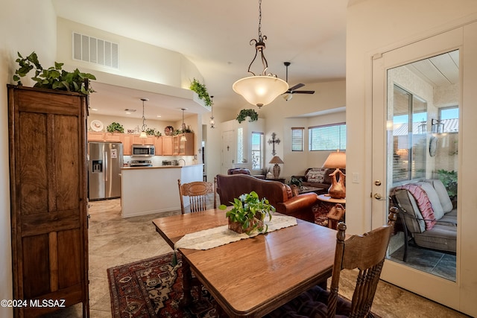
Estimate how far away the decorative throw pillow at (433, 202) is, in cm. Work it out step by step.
Edge pixels: (424, 181), (441, 217)
True size: about 38.3 cm
Size in the image = sqrt((441 - 424)^2 + (217 - 181)^2) = 40 px
Focal length: about 210 px
Distance = focal length * true size / size in the image = 210 * 38.3 / 40 = 201.1 cm
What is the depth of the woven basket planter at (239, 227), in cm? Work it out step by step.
Edge pixels: (227, 226), (263, 225)
True size: about 27.3 cm
Size in the image = sqrt((263 - 227)^2 + (226 - 225)^2) = 36 px
Distance = focal length * true size / size in the image = 210 * 27.3 / 36 = 159.2 cm
